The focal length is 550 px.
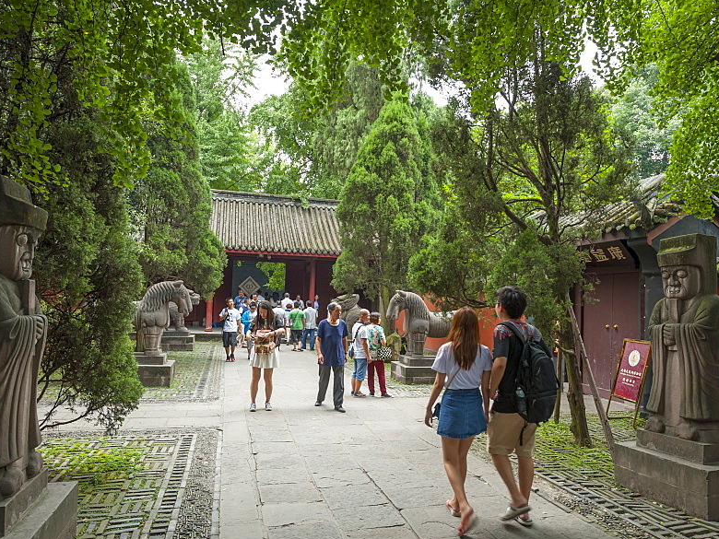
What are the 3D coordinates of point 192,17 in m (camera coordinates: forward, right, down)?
(4.10, -1.22, -1.85)

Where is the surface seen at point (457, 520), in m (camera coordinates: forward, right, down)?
(4.22, 0.77, 1.96)

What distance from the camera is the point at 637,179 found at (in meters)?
6.47

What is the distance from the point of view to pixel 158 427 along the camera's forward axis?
23.9 feet

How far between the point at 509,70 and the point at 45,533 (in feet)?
21.0

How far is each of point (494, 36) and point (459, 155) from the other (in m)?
1.71

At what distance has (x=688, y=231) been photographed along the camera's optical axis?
27.2 feet

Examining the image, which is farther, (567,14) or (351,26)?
(567,14)

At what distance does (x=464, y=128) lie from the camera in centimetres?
684

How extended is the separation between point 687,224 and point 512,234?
3.29 meters

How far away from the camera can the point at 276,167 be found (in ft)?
94.9

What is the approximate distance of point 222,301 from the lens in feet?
77.0

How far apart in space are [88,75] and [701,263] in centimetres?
540

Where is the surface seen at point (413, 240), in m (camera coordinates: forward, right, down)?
(15.25, 1.51, -0.81)

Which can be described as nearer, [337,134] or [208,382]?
[208,382]

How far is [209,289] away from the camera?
51.5 feet

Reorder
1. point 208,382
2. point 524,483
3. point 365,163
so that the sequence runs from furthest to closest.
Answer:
point 365,163, point 208,382, point 524,483

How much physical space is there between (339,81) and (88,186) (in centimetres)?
246

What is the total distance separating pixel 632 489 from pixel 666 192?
479 centimetres

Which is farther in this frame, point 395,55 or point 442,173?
point 442,173

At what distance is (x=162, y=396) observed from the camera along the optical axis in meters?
9.55

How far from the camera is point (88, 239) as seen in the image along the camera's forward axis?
16.4ft

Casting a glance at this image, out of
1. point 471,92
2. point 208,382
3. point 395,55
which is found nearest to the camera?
point 395,55
